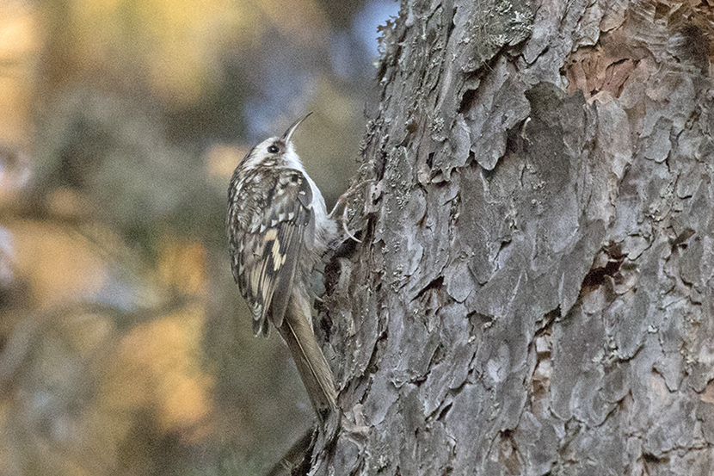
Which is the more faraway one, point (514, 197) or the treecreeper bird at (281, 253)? the treecreeper bird at (281, 253)
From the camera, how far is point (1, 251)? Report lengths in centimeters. 36.4 centimeters
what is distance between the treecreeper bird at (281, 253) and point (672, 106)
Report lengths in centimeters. 17.0 centimeters
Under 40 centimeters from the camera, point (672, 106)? yes
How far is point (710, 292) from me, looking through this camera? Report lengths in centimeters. 25.0 centimeters
